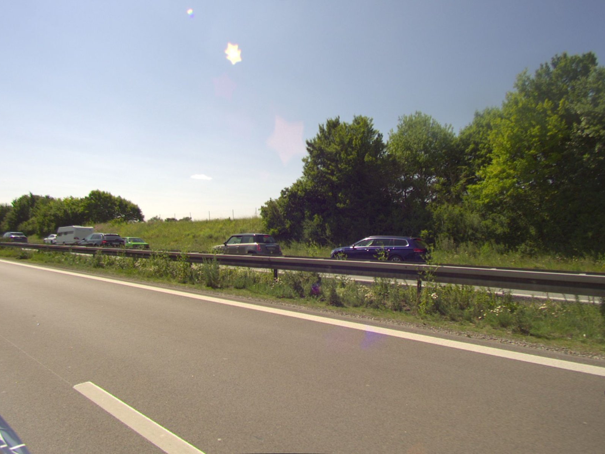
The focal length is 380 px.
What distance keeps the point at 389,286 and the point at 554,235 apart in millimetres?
21594

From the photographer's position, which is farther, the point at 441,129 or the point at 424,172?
the point at 424,172

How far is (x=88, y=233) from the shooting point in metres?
45.9

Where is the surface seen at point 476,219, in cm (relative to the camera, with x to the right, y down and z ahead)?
(1270, -55, 2823)

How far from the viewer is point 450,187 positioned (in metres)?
32.6

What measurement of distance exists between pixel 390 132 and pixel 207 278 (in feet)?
33.4

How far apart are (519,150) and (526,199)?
4307 millimetres

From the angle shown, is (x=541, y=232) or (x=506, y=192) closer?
(x=541, y=232)

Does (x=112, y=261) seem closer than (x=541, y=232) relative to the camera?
Yes

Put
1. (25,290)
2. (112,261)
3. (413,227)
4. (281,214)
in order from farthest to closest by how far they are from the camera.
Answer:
1. (281,214)
2. (413,227)
3. (112,261)
4. (25,290)

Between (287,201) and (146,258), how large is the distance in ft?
84.9

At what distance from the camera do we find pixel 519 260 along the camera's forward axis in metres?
24.9

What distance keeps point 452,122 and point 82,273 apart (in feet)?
47.7

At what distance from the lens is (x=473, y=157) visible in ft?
115

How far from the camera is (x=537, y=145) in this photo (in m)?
27.3

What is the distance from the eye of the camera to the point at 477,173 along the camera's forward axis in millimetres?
33276

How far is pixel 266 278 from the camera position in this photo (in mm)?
10803

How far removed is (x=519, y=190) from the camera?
83.5ft

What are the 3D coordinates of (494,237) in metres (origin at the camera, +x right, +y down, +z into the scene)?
(13.43, 0.75, 27.20)

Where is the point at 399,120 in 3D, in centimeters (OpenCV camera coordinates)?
(63, -67, 247)

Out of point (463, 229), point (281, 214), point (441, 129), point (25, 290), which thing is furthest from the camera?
point (281, 214)

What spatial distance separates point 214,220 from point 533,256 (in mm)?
39584

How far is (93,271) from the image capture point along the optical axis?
45.1 feet
